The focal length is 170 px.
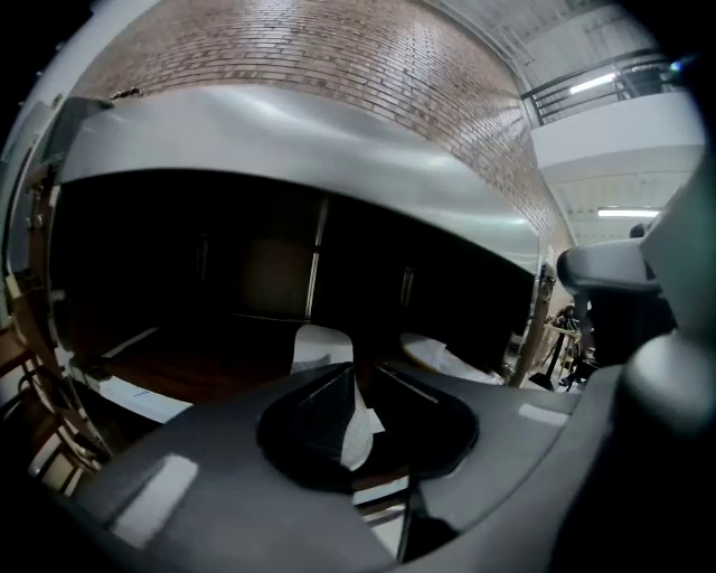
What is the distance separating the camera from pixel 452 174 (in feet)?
0.452

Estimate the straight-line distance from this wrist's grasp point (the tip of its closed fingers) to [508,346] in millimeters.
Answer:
377

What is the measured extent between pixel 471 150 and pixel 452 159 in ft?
3.754

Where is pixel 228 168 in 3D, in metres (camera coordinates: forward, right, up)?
(0.081, -0.085, 0.074)

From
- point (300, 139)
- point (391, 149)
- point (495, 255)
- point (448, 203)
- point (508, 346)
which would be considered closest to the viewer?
point (300, 139)

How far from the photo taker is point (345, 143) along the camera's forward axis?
0.102m

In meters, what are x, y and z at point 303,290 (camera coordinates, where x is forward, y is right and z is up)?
(0.525, -0.178, -0.027)

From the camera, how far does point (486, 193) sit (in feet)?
0.521

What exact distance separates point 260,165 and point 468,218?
18.9cm

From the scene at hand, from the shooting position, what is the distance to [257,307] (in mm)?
486

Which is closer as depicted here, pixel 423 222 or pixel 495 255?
pixel 423 222

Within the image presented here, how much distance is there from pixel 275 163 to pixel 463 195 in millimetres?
171

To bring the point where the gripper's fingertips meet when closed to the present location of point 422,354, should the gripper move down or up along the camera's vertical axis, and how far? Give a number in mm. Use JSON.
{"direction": "down", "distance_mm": 109}

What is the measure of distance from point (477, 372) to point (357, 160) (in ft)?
1.303

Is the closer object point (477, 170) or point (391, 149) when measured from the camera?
point (391, 149)

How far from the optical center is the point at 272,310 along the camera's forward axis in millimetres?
501

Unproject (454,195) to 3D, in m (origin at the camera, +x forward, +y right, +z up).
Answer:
(0.142, 0.093, 0.085)

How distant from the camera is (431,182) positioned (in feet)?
0.429

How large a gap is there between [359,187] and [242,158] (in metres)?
0.083

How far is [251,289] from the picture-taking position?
47.4 centimetres

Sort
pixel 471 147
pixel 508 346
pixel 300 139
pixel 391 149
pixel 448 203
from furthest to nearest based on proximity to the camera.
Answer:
pixel 471 147
pixel 508 346
pixel 448 203
pixel 391 149
pixel 300 139

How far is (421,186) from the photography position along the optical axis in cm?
12.8

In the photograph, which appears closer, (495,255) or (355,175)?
(355,175)

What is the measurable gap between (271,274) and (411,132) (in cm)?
50.4

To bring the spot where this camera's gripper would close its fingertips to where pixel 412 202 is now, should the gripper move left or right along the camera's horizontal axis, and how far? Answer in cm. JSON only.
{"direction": "right", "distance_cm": 3.5}

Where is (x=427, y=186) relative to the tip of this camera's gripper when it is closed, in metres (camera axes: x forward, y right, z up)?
(0.020, 0.052, 0.137)

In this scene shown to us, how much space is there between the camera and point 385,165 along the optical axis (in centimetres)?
11.5
